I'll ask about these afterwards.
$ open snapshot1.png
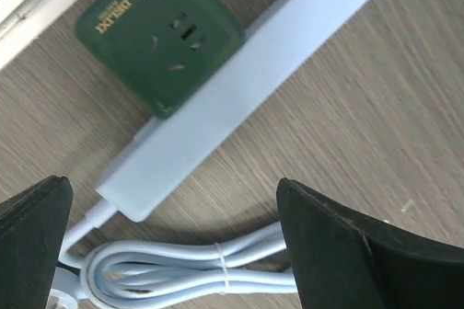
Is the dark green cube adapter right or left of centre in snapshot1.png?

left

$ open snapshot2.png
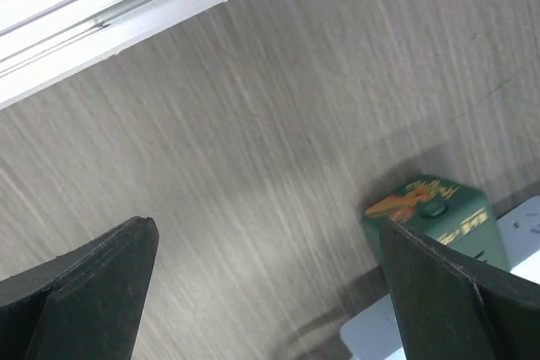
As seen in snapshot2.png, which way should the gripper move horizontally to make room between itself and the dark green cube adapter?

left

